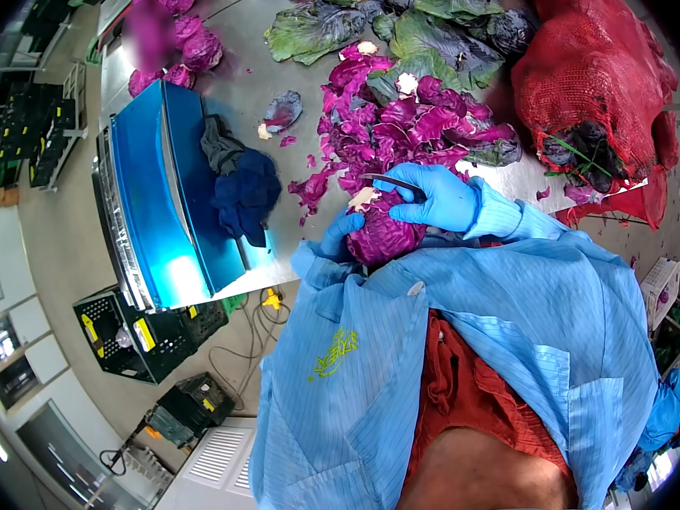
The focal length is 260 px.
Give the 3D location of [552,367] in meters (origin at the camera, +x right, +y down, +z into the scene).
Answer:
(0.137, 0.071, 0.115)

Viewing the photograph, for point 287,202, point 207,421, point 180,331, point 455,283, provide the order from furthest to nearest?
point 207,421
point 180,331
point 287,202
point 455,283

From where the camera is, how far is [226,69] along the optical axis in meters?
0.49

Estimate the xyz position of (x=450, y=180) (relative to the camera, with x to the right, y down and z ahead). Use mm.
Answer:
(127, -84, 273)

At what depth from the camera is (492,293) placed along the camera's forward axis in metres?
0.21

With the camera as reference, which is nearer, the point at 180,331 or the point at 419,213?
the point at 419,213

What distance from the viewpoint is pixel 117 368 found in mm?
782

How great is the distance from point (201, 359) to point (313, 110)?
1825mm

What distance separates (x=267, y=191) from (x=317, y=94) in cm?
23.7

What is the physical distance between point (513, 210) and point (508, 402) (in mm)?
225

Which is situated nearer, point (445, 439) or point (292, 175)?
point (445, 439)

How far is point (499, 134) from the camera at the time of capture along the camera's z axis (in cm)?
43.3

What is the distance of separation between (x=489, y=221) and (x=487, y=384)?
18.6 centimetres

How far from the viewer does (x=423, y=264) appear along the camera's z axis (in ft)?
0.93

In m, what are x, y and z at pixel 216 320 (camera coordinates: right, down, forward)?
(-0.577, 0.307, 1.108)

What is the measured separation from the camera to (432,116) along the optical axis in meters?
0.42

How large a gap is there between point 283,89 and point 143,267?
0.50 meters

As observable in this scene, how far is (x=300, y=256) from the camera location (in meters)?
0.37

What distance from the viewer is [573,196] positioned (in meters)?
0.43

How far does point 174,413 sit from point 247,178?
1680 millimetres

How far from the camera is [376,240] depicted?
331 millimetres

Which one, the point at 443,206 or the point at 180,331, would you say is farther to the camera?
the point at 180,331

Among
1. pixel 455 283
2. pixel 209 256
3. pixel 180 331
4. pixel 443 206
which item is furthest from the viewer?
pixel 180 331
